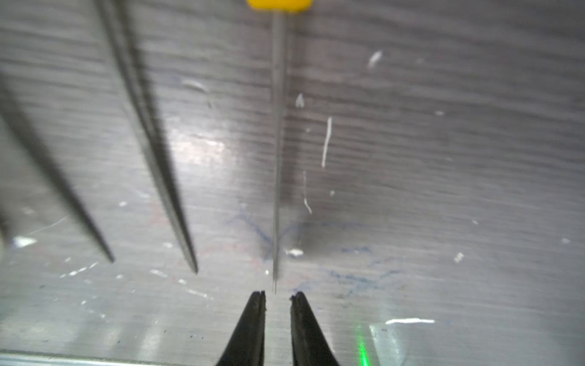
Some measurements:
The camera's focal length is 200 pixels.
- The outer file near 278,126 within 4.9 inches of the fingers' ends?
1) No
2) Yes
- 2
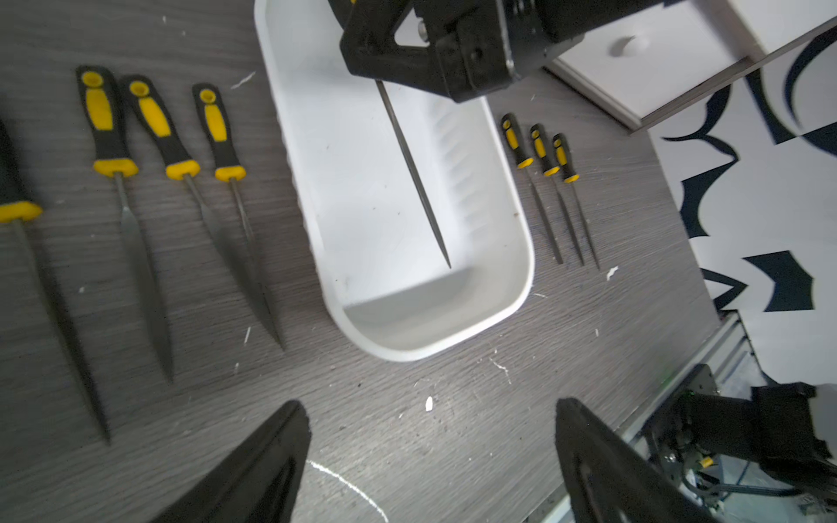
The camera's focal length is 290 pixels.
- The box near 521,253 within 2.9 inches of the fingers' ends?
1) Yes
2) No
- 2
